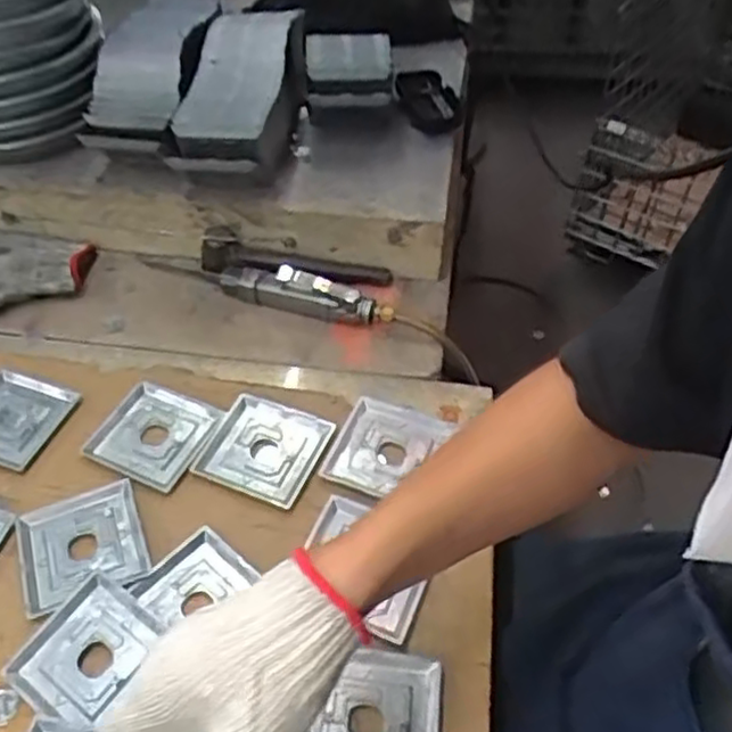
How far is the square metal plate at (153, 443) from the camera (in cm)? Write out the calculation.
Edge pixels: (181, 394), (125, 476)
Real size ≈ 8.4 cm
Size in the image = √((181 − 125)² + (476 − 394)²) = 99 px
Focal length ≈ 780 px
Depth = focal length × real size / size in the image = 780 × 8.4 / 99 = 66.2 cm
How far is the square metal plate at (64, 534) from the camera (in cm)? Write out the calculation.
Edge pixels: (21, 569), (142, 527)
Real size ≈ 9.6 cm
Size in the image = √((142 − 21)² + (569 − 527)²) = 128 px
Depth = focal length × real size / size in the image = 780 × 9.6 / 128 = 58.5 cm
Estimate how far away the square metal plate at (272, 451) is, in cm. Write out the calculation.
Edge pixels: (214, 431), (312, 472)
Real size ≈ 8.7 cm
Size in the image = √((312 − 214)² + (472 − 431)²) = 106 px
Depth = focal length × real size / size in the image = 780 × 8.7 / 106 = 64.0 cm
